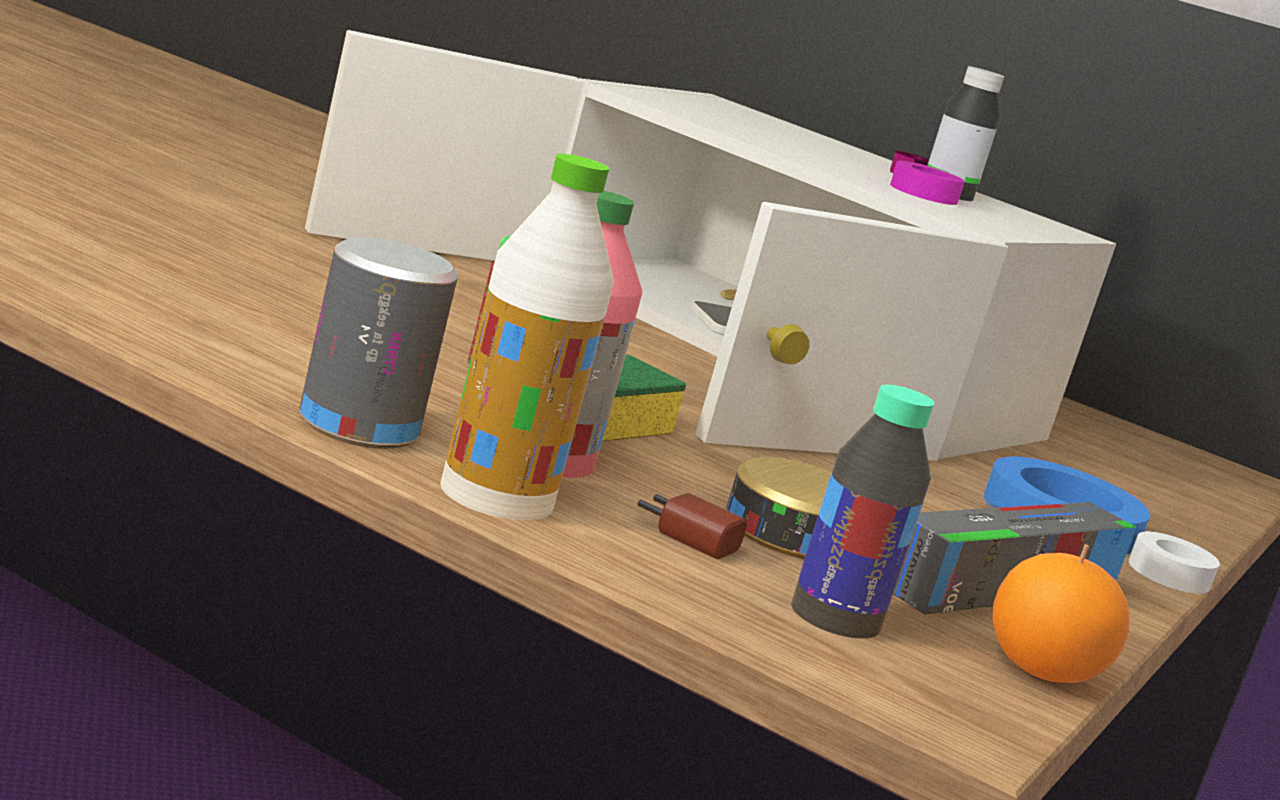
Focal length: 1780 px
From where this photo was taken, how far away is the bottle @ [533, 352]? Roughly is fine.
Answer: 1.0 m
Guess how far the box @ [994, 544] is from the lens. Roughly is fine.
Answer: 1.0 m
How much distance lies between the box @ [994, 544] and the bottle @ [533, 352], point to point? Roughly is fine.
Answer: 0.3 m
